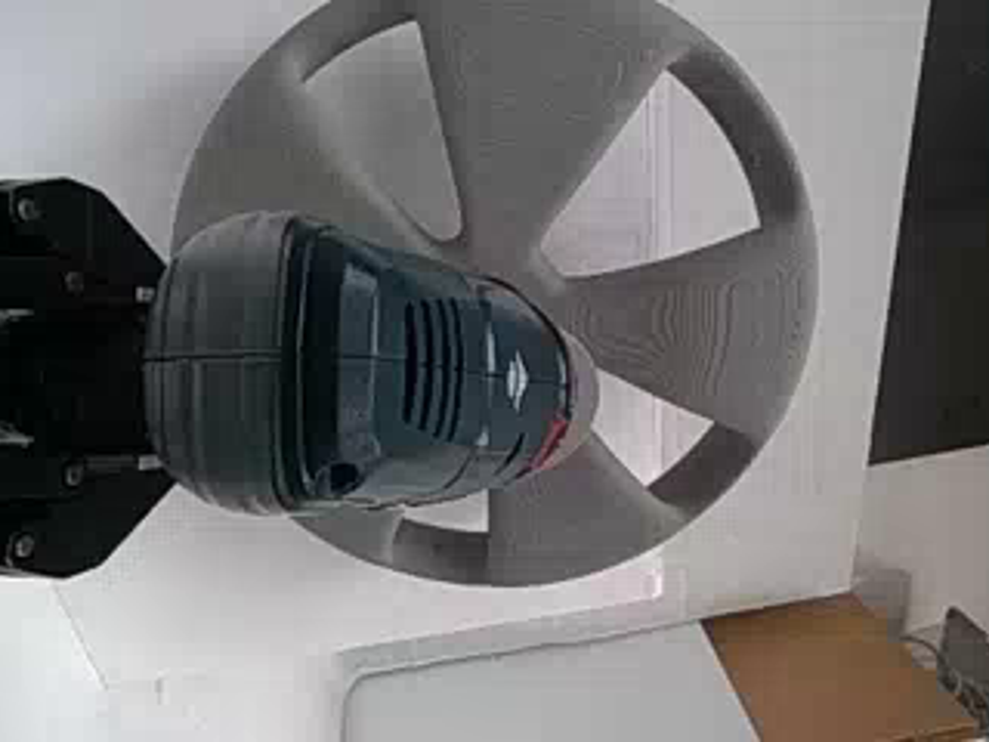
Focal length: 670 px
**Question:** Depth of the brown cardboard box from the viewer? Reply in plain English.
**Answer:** That's 117.0 cm.

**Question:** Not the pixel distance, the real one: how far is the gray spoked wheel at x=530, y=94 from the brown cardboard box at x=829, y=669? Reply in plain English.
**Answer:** I get 128.1 cm.

